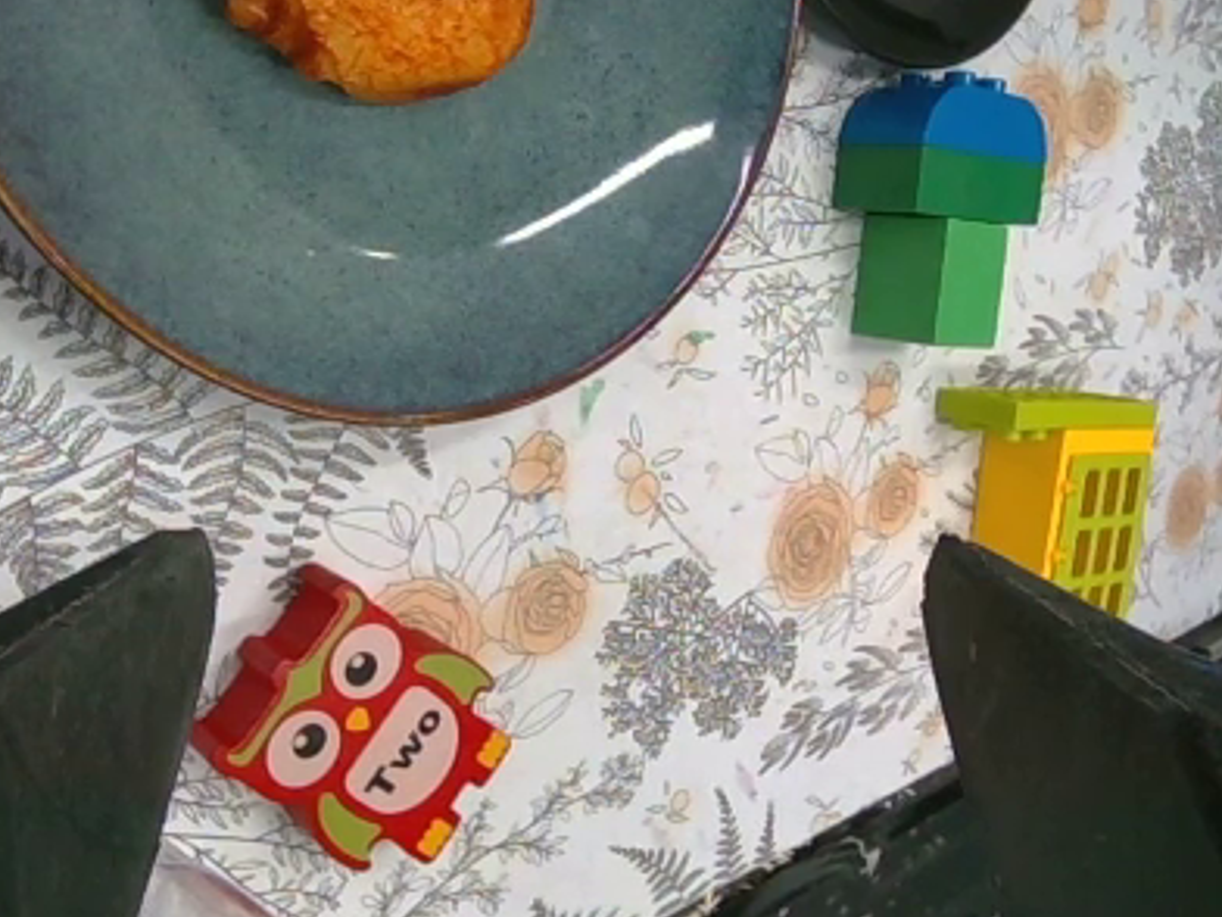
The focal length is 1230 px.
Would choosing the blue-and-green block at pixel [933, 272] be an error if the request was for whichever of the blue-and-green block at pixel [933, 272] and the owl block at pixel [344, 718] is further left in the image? Yes
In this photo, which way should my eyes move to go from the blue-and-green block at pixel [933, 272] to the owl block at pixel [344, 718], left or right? Left
